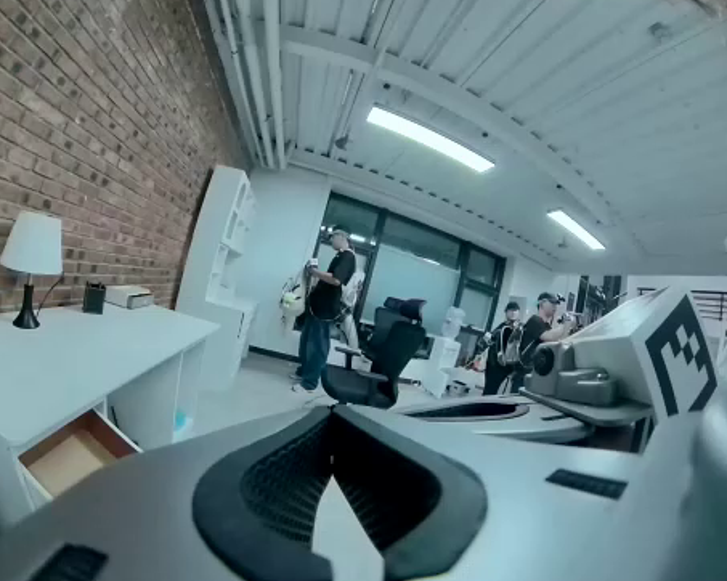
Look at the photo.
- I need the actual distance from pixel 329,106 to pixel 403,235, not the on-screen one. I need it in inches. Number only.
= 89
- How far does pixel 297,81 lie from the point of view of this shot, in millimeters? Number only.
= 1807
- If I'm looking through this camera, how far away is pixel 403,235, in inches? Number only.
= 155
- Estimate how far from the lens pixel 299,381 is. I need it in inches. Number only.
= 100
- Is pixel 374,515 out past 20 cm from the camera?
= no
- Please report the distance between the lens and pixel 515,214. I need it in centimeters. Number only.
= 353
